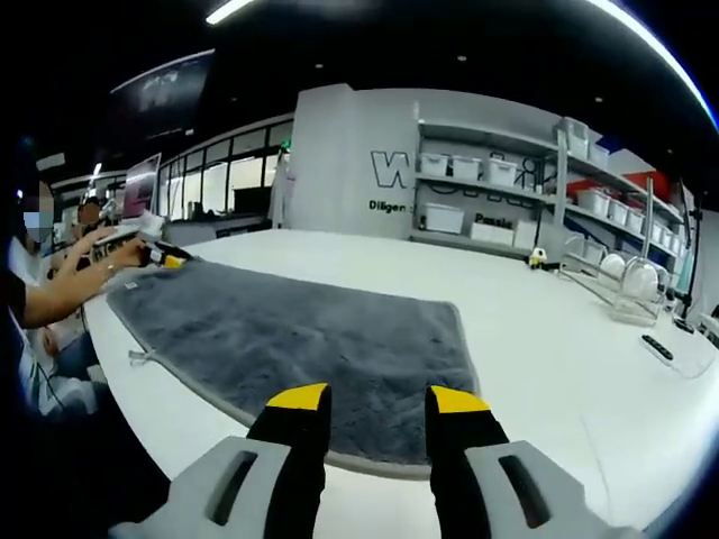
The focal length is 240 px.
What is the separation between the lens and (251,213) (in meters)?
2.686

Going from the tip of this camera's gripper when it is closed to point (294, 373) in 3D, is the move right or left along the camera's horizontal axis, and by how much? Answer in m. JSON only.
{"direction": "left", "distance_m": 0.089}

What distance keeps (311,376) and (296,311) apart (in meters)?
0.149

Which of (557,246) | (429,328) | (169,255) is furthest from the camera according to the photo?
(557,246)

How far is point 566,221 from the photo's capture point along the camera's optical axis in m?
2.128

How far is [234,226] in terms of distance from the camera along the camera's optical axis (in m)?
2.309

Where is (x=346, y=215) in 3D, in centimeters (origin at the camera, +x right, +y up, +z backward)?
(-33.5, 82.4, -291.0)

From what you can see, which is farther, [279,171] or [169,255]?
[279,171]

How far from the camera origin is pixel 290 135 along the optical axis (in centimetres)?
325.5

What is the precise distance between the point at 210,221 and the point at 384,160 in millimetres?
2132

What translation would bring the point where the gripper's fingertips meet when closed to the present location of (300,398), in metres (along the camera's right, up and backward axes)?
(-0.044, 0.002, 0.033)

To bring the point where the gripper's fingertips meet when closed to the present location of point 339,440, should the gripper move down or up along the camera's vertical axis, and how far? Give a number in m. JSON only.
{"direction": "down", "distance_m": 0.066}

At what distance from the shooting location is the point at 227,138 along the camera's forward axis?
350.1 cm

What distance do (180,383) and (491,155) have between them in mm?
3063

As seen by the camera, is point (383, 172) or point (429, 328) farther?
point (383, 172)

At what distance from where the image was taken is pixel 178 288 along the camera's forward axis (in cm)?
37.2

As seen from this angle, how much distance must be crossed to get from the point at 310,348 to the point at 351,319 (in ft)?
0.298

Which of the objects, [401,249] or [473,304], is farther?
[401,249]

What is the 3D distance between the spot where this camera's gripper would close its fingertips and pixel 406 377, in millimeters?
105

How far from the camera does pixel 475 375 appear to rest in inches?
9.00

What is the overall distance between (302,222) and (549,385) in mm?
3082

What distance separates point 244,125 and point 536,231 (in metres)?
4.955

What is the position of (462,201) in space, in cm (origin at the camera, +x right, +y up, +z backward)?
(102.9, 91.2, -251.1)

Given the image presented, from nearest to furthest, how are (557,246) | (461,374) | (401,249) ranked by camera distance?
(461,374), (401,249), (557,246)

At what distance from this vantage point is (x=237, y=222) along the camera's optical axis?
233.8 cm

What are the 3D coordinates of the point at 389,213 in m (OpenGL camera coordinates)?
(0.194, 0.805, -2.802)

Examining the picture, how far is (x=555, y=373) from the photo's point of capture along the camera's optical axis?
22.3 centimetres
